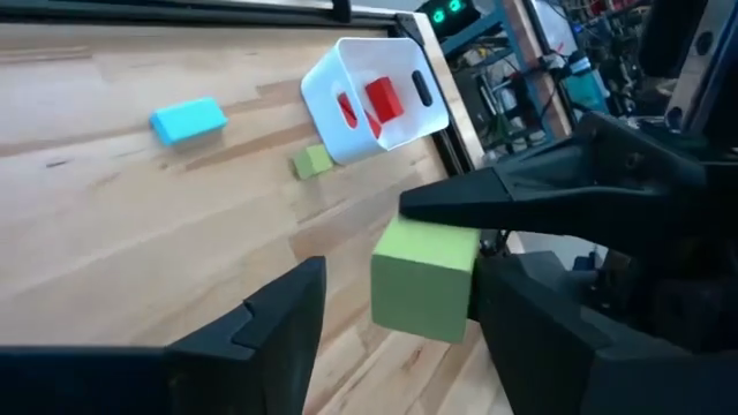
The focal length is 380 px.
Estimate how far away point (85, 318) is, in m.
0.25
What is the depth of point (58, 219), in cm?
25.6
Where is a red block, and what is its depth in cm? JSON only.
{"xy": [381, 90], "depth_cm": 53.7}
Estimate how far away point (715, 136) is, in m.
0.12
